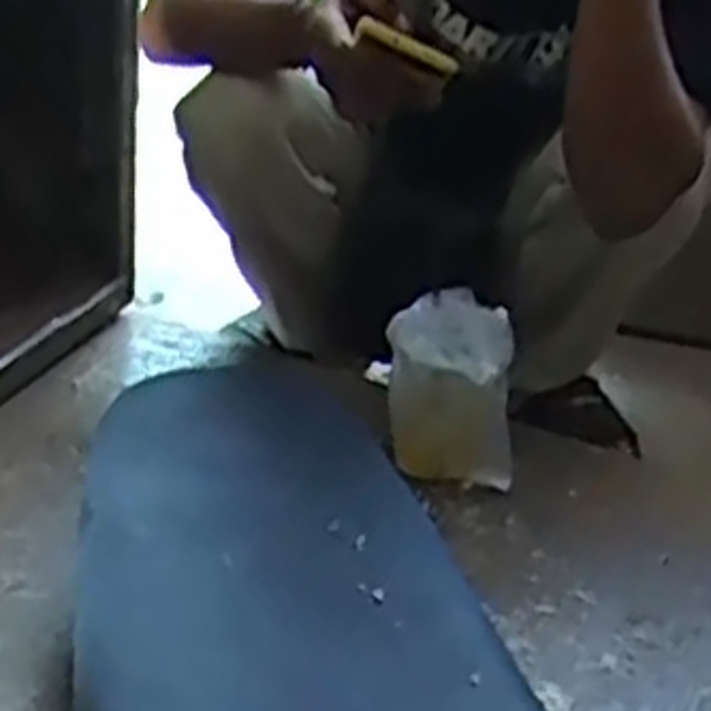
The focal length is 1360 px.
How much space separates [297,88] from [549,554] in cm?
43.6

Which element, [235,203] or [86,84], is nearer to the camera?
[86,84]

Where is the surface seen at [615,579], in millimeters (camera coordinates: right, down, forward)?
(199, 173, 1051)

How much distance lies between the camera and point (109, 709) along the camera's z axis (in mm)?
770

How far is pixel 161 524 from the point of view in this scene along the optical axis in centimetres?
88.6

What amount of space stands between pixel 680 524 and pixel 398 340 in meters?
0.29

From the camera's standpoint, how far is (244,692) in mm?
791

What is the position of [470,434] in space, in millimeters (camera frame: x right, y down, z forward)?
(92, 64, 1100)

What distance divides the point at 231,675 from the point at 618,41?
541mm

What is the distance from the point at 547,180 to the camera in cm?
122.6

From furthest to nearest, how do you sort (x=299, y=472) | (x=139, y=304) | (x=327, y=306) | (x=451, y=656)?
(x=139, y=304) → (x=327, y=306) → (x=299, y=472) → (x=451, y=656)

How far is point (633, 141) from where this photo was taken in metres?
1.06

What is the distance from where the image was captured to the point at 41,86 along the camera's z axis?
1150 millimetres

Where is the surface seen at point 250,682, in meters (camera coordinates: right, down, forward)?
(-0.063, 0.196, 0.800)

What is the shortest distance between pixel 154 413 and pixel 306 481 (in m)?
0.12

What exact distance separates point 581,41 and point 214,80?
0.32 metres

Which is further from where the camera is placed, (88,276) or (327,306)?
(327,306)

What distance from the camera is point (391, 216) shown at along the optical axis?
136.1 cm

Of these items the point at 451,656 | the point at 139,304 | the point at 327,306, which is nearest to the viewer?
the point at 451,656

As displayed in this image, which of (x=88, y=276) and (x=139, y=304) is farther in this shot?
(x=139, y=304)

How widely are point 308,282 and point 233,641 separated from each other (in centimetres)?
62.1

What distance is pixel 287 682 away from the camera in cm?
80.8

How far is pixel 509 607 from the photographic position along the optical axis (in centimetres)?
101.0
